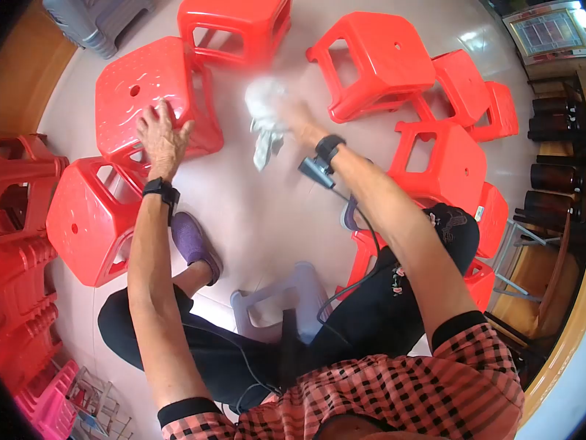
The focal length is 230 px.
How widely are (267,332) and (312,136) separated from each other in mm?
470

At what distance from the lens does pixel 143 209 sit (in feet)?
0.923

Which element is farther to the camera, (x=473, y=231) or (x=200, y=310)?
(x=200, y=310)

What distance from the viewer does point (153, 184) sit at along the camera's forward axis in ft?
0.976

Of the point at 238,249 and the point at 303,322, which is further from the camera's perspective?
the point at 238,249

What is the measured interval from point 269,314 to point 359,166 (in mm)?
630

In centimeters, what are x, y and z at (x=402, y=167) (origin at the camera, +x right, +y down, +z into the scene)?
(36.6, -17.2, 67.3)

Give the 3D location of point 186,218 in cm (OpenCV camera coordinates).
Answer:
(-34.9, -0.3, 67.4)

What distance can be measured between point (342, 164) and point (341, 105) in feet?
1.410

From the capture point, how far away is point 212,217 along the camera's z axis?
69.5 centimetres

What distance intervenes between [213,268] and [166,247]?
1.289 feet

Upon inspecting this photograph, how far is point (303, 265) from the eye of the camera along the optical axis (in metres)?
0.743

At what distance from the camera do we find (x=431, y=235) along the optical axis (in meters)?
0.238

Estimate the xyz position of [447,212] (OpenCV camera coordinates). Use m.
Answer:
(0.267, -0.011, 0.323)

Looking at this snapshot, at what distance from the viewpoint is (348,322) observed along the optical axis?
0.397 meters

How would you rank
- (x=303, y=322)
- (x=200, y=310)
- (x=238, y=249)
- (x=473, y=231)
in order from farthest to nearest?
(x=200, y=310) > (x=238, y=249) > (x=303, y=322) > (x=473, y=231)

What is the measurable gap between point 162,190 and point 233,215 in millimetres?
403

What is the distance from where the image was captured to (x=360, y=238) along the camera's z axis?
739 millimetres

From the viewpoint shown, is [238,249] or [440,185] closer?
[440,185]

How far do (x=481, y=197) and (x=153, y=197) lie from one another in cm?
95.6

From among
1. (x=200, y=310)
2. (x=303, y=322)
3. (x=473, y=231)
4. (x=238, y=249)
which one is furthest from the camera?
(x=200, y=310)

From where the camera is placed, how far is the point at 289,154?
70.0 cm

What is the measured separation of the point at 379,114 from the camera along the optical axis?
2.418 feet
